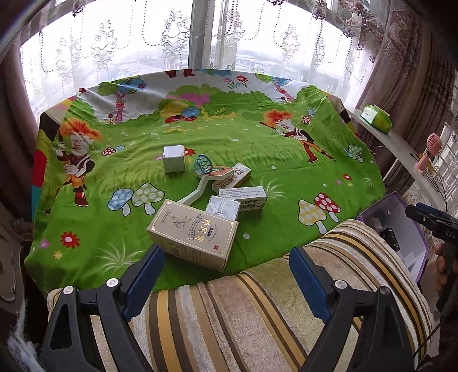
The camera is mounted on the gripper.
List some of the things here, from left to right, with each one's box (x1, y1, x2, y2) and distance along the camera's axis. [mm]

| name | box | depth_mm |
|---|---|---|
| striped cushion | [92, 220, 433, 372] | 120 |
| beige cardboard box | [147, 199, 238, 272] | 190 |
| small white box | [162, 145, 185, 173] | 300 |
| small white box | [205, 195, 240, 220] | 226 |
| small white box | [212, 163, 251, 192] | 317 |
| small white box | [218, 186, 268, 212] | 258 |

